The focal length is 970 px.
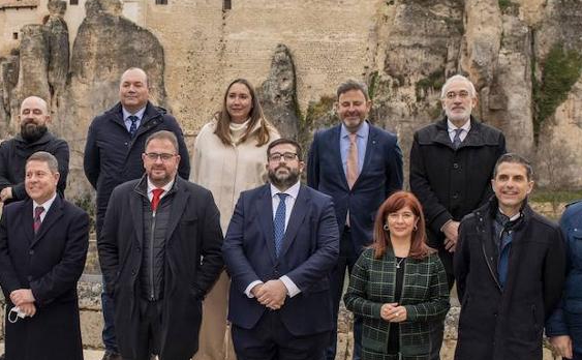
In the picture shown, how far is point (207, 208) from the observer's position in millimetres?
5666

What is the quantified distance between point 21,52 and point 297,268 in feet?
156

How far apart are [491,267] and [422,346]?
0.56m

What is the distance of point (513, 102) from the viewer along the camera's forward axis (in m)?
45.8

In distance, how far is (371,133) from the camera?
21.5ft

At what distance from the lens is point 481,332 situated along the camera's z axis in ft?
17.4

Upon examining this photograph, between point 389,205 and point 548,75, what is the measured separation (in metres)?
43.8

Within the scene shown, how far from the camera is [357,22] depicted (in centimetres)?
4989

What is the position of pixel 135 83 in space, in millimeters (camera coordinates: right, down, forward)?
(-1091, -680, 6753)

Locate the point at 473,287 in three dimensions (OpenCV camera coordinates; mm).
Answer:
(993, 584, 5387)

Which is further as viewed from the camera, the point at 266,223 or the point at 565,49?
the point at 565,49

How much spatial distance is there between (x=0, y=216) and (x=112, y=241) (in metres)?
0.88

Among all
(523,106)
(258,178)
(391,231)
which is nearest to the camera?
(391,231)

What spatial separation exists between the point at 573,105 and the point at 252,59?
52.3ft

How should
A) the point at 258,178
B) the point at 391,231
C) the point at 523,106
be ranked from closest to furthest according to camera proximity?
the point at 391,231 < the point at 258,178 < the point at 523,106

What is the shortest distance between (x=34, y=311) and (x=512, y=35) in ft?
142

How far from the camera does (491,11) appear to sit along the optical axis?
4683 centimetres

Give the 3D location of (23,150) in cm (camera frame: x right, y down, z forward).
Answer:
(-200, -22, 713)

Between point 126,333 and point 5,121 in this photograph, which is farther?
point 5,121

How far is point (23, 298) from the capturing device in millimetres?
5586

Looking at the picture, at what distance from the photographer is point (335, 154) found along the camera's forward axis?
6.56m

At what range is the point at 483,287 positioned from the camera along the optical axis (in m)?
5.36
